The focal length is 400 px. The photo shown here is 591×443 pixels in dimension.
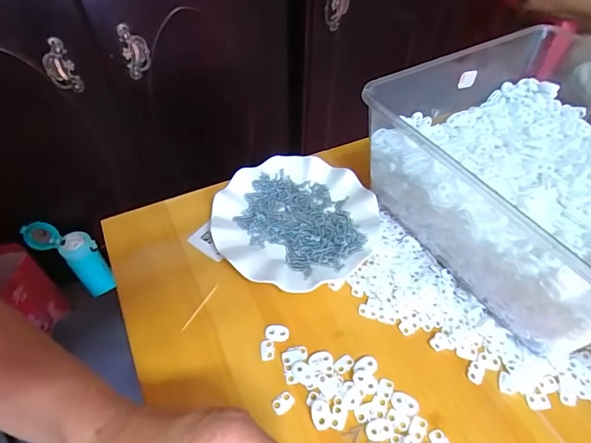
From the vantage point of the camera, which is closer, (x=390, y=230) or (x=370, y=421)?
(x=370, y=421)

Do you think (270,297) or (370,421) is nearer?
(370,421)

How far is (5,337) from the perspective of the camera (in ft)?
0.952

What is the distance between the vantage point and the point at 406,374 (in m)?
0.358

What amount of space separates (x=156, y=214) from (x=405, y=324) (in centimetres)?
30.2

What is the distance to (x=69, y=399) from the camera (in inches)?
10.29

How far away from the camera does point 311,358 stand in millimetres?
361

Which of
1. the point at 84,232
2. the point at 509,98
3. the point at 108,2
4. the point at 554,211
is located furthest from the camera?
the point at 84,232

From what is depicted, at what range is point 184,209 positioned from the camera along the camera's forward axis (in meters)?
0.474

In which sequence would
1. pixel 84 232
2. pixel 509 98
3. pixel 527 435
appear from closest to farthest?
pixel 527 435 < pixel 509 98 < pixel 84 232

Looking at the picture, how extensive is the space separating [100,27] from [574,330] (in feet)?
2.272

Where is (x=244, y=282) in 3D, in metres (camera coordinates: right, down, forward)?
(-0.053, 0.063, 0.414)

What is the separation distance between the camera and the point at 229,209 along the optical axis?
1.506 ft

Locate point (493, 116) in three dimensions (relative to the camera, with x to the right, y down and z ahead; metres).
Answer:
(0.248, -0.132, 0.501)

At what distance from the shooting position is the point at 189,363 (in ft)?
1.185

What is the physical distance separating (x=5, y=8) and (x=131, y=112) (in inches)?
8.66

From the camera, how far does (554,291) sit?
305 mm

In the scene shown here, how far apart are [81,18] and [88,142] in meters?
0.228

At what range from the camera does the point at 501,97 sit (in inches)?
20.32

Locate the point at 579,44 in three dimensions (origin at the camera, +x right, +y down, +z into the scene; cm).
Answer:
(63.6, -39.5, 89.7)

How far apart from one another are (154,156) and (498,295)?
66.4 centimetres

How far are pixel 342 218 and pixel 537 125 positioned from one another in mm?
270
